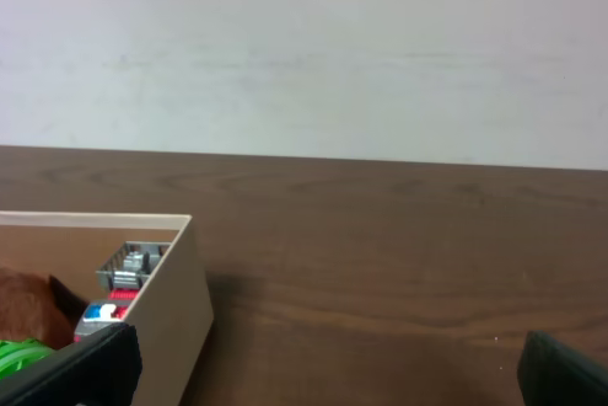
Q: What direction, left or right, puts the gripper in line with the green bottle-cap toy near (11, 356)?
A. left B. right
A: A.
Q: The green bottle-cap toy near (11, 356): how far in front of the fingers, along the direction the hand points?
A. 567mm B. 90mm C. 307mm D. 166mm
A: B.
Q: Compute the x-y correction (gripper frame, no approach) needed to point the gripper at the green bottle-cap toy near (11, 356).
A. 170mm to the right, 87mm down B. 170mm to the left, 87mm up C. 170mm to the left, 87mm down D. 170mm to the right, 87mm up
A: C.
